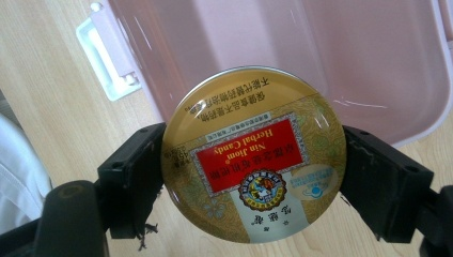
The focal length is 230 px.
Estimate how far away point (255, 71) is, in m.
0.07
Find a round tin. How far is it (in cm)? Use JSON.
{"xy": [253, 151], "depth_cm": 8.0}
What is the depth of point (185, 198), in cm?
8.4
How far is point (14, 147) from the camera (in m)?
0.29
